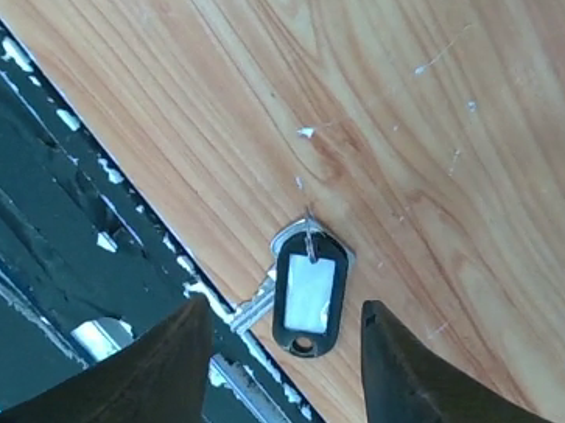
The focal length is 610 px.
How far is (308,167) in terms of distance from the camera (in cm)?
17.8

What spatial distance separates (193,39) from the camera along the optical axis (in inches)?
6.69

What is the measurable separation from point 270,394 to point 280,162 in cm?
9.1

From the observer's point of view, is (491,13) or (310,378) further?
(310,378)

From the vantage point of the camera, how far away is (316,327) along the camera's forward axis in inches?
7.75

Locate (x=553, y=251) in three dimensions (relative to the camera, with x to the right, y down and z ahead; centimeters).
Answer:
(7.9, 1.2, 17.2)

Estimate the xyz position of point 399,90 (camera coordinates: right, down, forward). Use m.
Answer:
(0.032, -0.032, 0.163)

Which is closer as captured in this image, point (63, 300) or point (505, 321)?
point (505, 321)

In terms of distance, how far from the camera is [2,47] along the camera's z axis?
0.185m

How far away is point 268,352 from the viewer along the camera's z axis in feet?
0.699

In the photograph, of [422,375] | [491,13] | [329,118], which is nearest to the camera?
[422,375]

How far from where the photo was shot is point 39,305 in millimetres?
223

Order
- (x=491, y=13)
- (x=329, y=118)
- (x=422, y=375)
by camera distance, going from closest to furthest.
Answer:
(x=422, y=375) → (x=491, y=13) → (x=329, y=118)

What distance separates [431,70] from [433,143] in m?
0.020

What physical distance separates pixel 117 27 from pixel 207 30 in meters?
0.026

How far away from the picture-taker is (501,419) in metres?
0.075

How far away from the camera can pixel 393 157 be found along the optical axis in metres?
0.171

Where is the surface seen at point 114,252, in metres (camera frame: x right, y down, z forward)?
(-0.057, 0.014, 0.208)

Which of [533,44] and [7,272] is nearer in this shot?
[533,44]

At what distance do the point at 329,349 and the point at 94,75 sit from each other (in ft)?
0.371

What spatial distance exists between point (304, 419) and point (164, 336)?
0.123m

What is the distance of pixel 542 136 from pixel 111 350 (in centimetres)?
16.6

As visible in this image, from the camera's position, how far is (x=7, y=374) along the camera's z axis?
0.790ft
